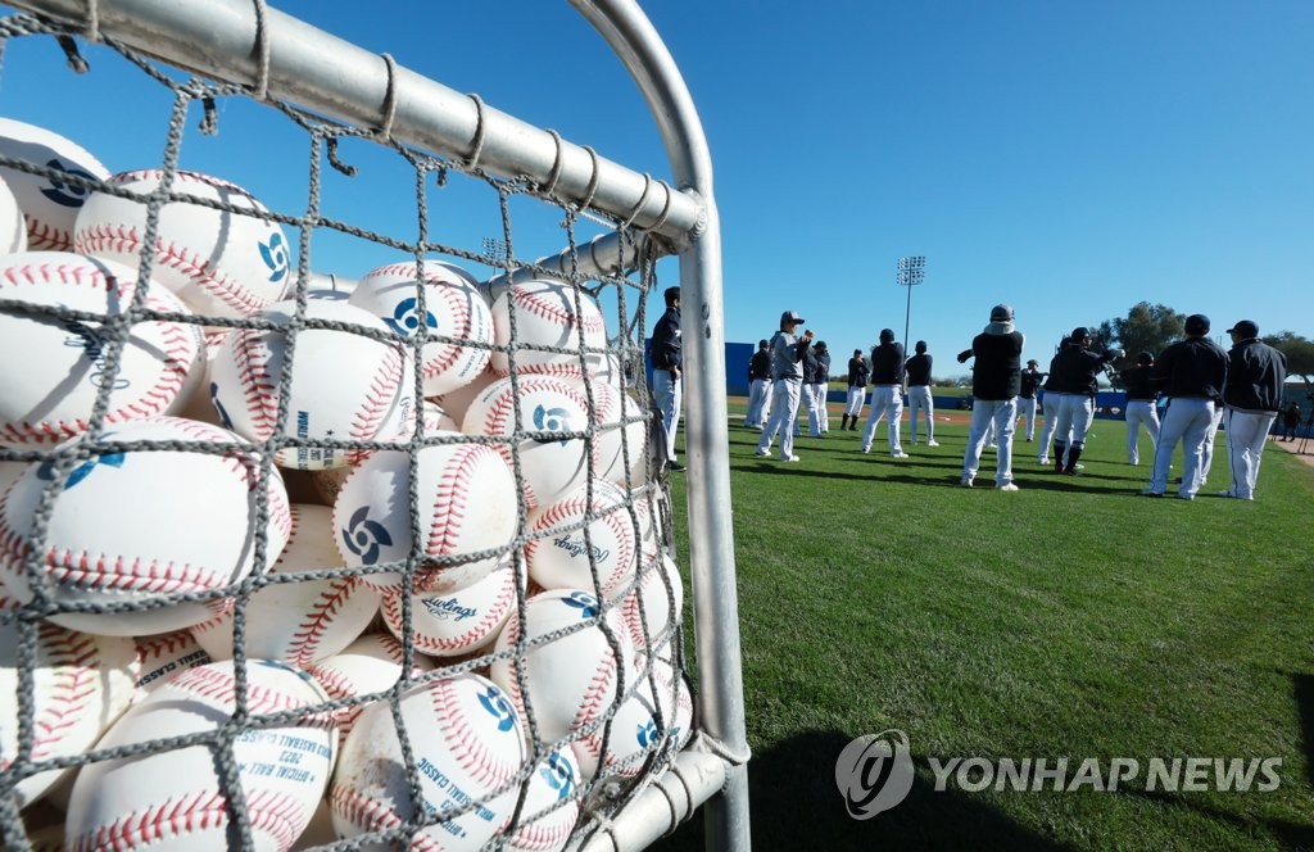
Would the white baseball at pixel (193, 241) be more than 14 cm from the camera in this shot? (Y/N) Y
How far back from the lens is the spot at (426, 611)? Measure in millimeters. 257 mm
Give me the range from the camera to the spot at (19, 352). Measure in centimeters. 19.9 cm
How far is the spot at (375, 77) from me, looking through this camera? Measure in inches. 7.4 in
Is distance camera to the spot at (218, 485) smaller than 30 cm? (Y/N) Y
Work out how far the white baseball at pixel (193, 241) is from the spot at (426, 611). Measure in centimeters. 14.8 cm
